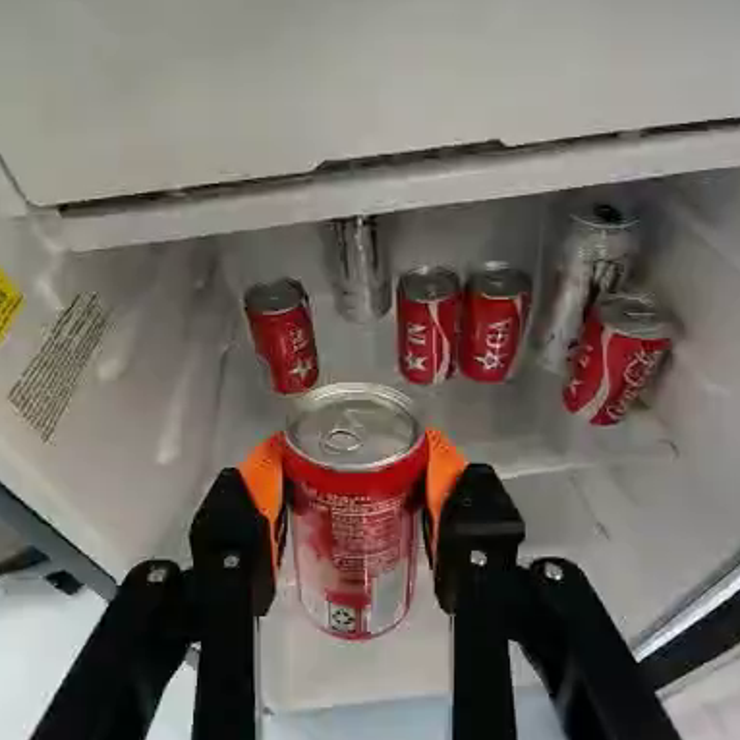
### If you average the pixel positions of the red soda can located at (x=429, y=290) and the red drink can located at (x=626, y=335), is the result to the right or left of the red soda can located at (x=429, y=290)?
right

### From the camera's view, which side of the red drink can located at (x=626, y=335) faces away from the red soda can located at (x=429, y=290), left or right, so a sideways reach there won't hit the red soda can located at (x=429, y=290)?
right

